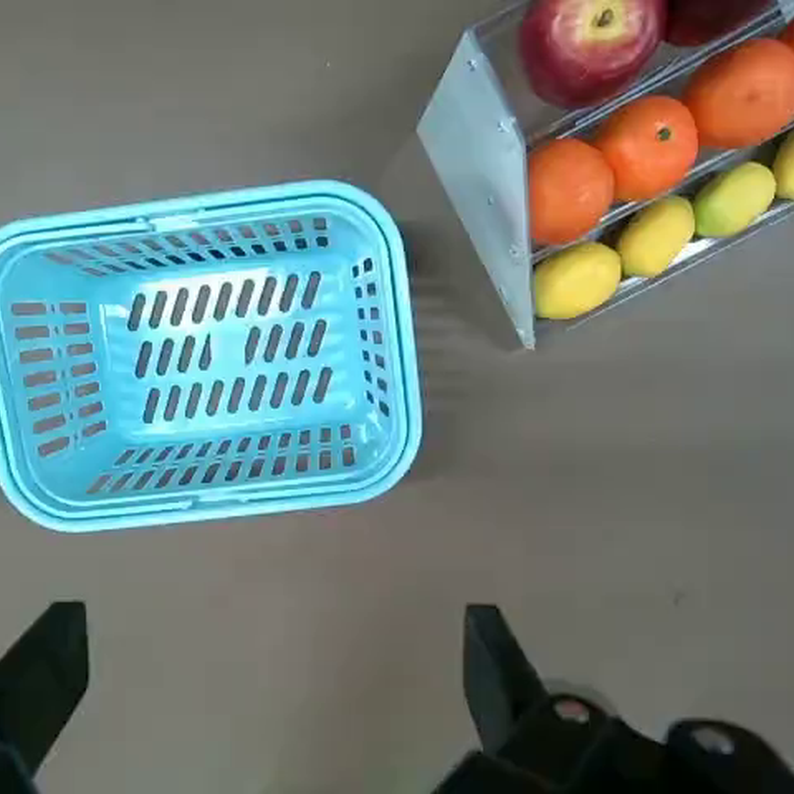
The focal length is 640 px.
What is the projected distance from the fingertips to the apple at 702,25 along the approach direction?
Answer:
25.9 cm.
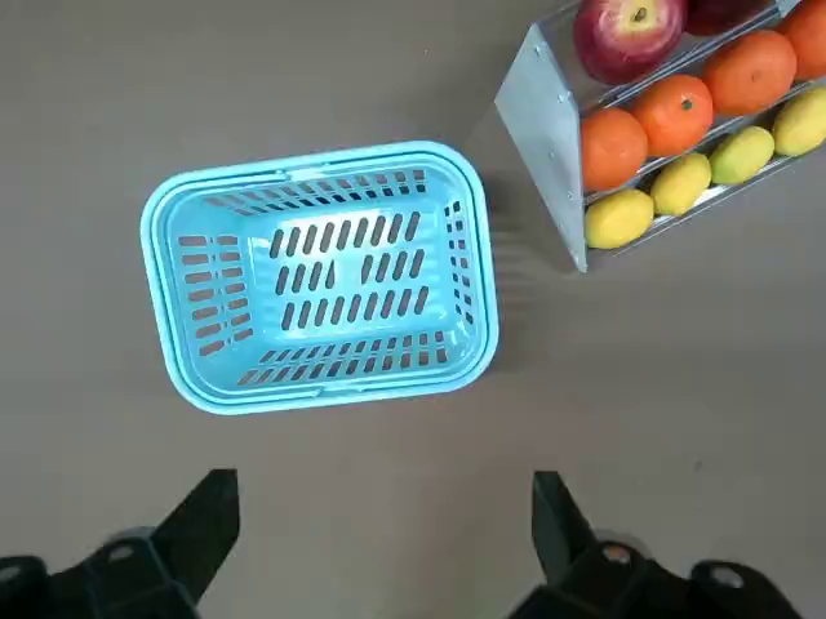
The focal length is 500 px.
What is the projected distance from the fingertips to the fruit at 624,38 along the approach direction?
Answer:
23.9 cm.
